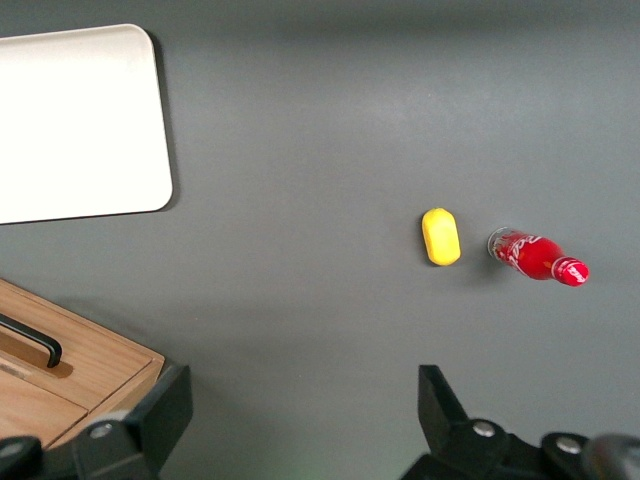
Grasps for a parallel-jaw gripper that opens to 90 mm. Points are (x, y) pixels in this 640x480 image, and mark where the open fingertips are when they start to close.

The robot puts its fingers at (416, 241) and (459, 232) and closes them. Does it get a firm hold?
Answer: Yes

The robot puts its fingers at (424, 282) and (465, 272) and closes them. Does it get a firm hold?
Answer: No

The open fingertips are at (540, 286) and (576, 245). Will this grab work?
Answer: Yes

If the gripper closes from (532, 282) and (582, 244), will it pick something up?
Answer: Yes

